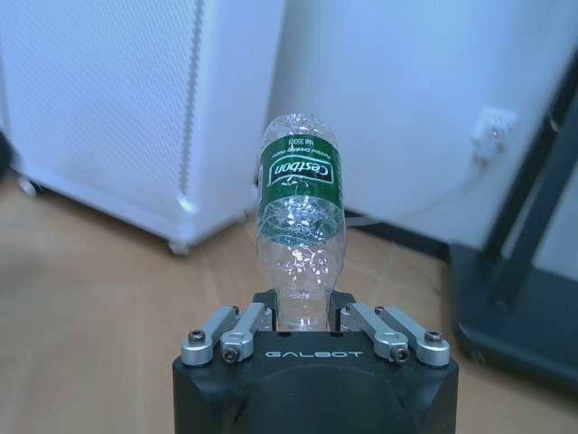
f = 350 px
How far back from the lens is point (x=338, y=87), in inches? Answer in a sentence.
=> From where the picture was taken, point (x=338, y=87) is about 39.9 in away.
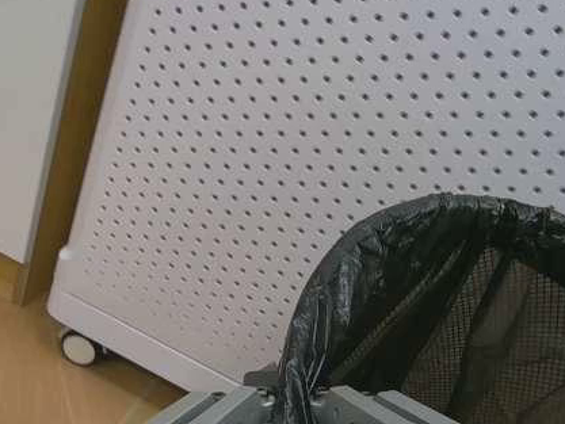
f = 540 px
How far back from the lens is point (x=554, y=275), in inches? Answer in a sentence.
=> From where the picture was taken, point (x=554, y=275) is about 10.4 in away.
